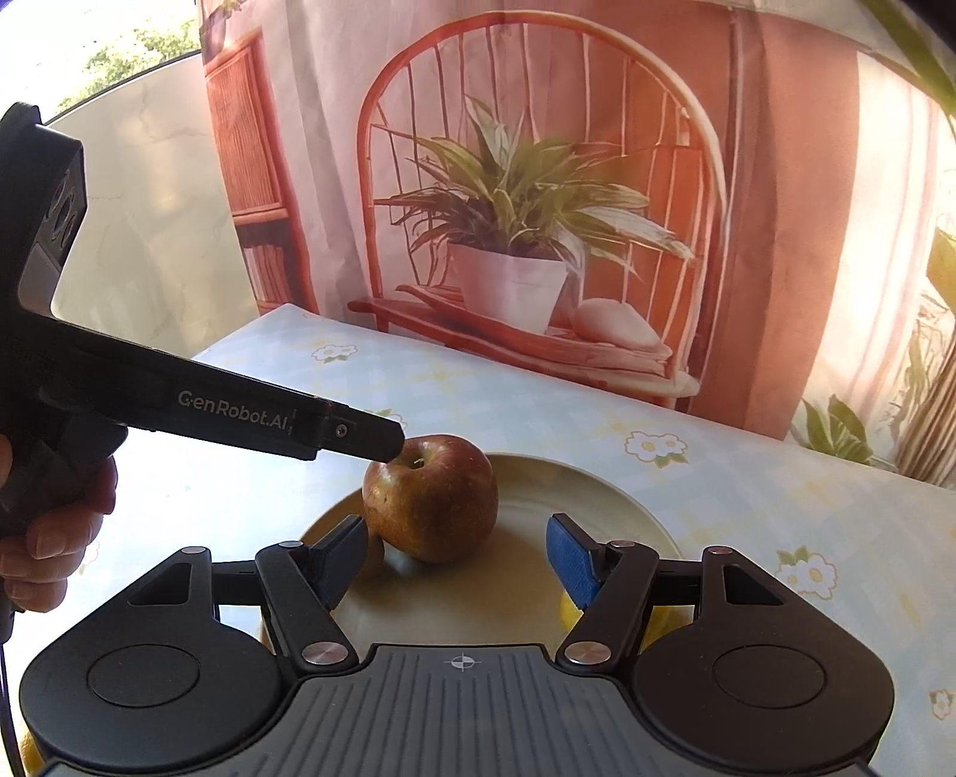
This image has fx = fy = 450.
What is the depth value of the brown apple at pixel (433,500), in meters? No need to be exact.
0.19 m.
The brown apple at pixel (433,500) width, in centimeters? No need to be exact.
6 cm.
